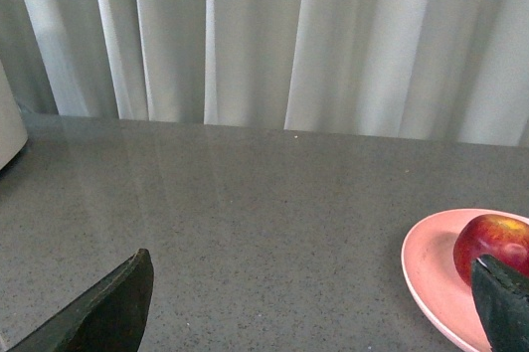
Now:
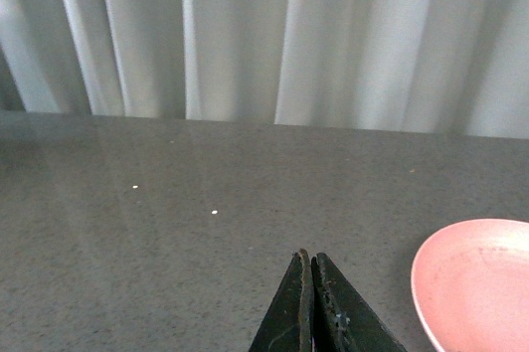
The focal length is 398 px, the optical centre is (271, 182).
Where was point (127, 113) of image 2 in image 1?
[151, 118]
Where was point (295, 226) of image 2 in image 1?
[302, 214]
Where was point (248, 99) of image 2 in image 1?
[260, 107]
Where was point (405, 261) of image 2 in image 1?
[397, 243]
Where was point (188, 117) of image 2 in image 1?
[206, 122]
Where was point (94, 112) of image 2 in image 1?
[121, 117]
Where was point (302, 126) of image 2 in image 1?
[309, 132]
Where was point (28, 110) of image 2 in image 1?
[61, 114]
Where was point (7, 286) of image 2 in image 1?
[55, 257]
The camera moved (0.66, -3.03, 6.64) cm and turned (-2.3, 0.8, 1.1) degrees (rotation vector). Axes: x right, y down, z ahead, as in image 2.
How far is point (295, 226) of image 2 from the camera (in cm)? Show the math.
In image 1: (302, 214)
Lens distortion: small
Corrected for the turn = (302, 214) rotated by (2.3, -0.8, -1.1) degrees = (297, 197)
Disparity in y = 197 - 226 = -29 px
Pixels from centre = 197 - 182 = 15 px
Depth = (focal length * move down - pixels from centre * move ahead) / disparity = (398 * (-3.03) - 15 * 6.64) / (-29) = (-1205.94 - 99.6) / (-29) = -1305.54 / (-29) = 45.0 cm
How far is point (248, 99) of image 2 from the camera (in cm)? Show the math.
In image 1: (260, 107)
Lens distortion: small
Corrected for the turn = (260, 107) rotated by (2.3, -0.8, -1.1) degrees = (253, 91)
Disparity in y = 91 - 99 = -8 px, too small to triangulate
Estimated depth ≈ 68.1 cm
